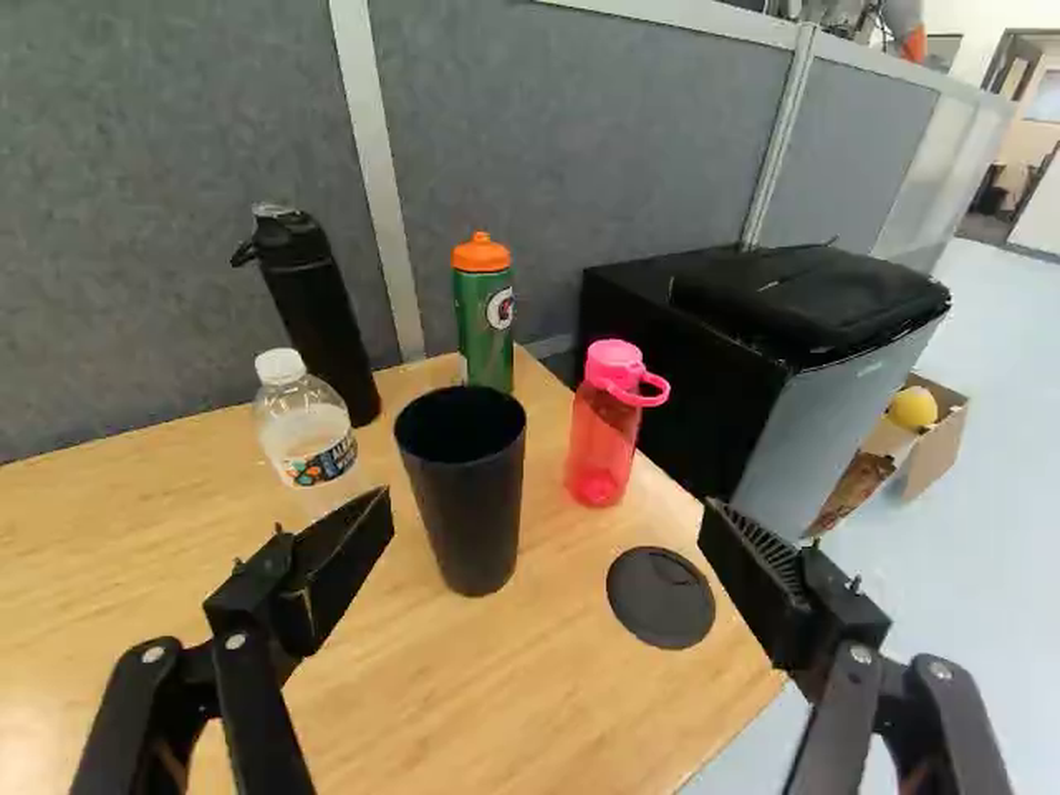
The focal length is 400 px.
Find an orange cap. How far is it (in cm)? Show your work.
Location: (482, 255)
Edge pixels: (451, 251), (509, 251)
Span in pixels = 509 − 451 = 58 px
Real span ≈ 6.6 cm
Depth = focal length × real span ÷ span in pixels = 400 × 6.6 ÷ 58 = 45.5 cm
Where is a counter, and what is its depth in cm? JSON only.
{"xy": [496, 711], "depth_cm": 27.8}
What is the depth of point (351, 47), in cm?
43.3
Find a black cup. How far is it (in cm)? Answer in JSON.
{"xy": [469, 522], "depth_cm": 27.2}
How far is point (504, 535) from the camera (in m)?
0.302
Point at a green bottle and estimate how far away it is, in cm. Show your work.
Location: (476, 353)
Edge pixels: (457, 314), (514, 310)
Span in pixels = √((514 − 457)² + (314 − 310)²) = 57 px
Real span ≈ 7.1 cm
Depth = focal length × real span ÷ span in pixels = 400 × 7.1 ÷ 57 = 49.8 cm
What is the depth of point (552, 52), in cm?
54.0
